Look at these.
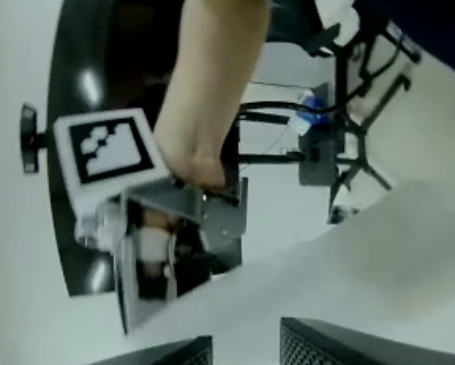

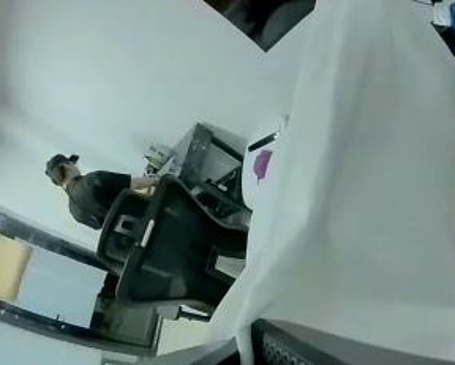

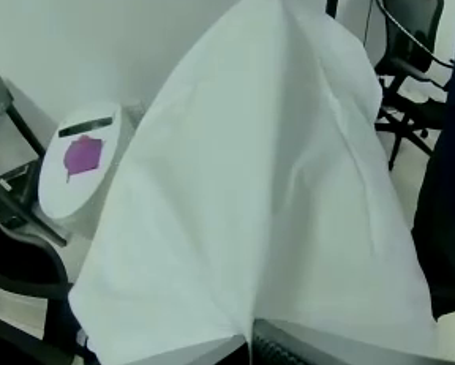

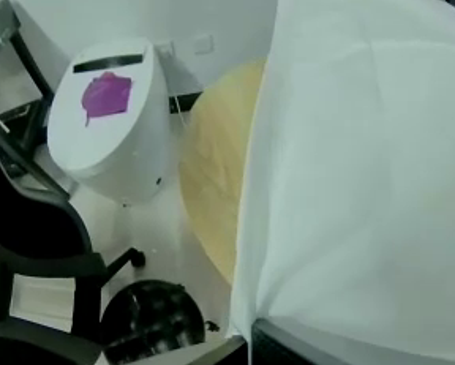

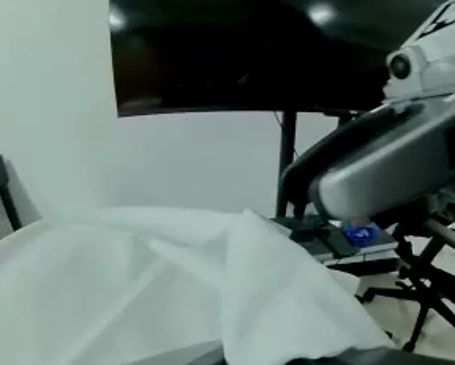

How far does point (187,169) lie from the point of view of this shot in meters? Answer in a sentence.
Relative to the camera, point (187,169) sits at a depth of 1.054 metres.
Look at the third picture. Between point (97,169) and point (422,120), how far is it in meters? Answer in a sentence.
Between point (422,120) and point (97,169), the distance is 1.566 metres.
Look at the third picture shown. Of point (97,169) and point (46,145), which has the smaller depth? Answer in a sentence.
Checking point (97,169) against point (46,145), the one with less depth is point (97,169).
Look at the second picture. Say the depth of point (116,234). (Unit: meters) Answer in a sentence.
Seen from the camera, point (116,234) lies at a depth of 0.757 metres.
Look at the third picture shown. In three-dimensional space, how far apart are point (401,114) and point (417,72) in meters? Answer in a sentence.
The actual distance between point (401,114) and point (417,72) is close to 0.522 metres.
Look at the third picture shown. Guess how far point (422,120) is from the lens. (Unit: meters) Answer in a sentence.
From the look of it, point (422,120) is 1.024 metres from the camera.
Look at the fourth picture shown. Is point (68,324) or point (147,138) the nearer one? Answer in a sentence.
Looking at point (68,324) and point (147,138), what sits nearer the lens is point (68,324).
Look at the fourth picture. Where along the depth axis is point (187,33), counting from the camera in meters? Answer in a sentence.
The distance from the camera to point (187,33) is 1.023 metres.
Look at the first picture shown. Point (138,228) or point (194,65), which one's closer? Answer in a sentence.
In the depth comparison of point (194,65) and point (138,228), the closer one is point (138,228).
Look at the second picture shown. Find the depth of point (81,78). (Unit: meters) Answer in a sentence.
The photo places point (81,78) at a depth of 1.566 metres.
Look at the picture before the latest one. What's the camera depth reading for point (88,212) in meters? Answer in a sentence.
The distance between the camera and point (88,212) comes out to 1.065 metres.
